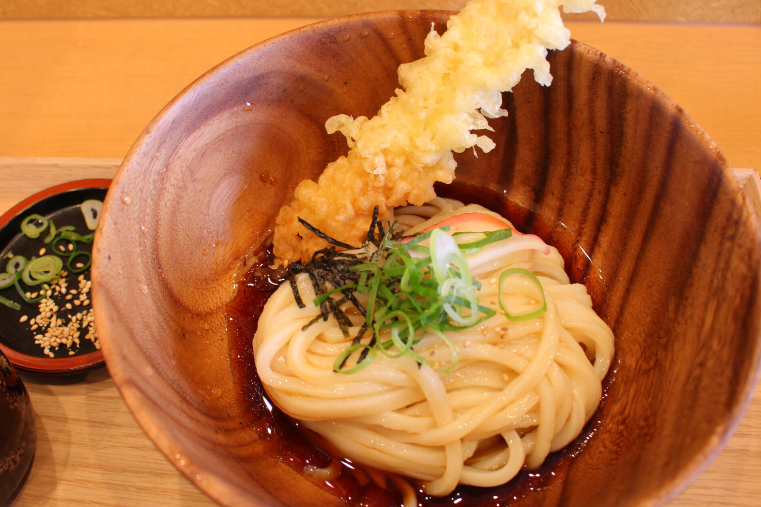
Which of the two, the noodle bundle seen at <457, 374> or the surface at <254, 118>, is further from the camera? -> the surface at <254, 118>
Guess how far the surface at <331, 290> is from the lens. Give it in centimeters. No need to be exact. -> roughly 32 centimeters
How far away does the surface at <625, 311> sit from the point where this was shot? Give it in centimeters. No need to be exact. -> roughly 33 centimeters
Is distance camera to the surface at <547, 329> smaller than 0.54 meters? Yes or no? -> yes
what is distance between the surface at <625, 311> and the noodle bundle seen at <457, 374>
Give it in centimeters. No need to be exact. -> roughly 8 centimeters
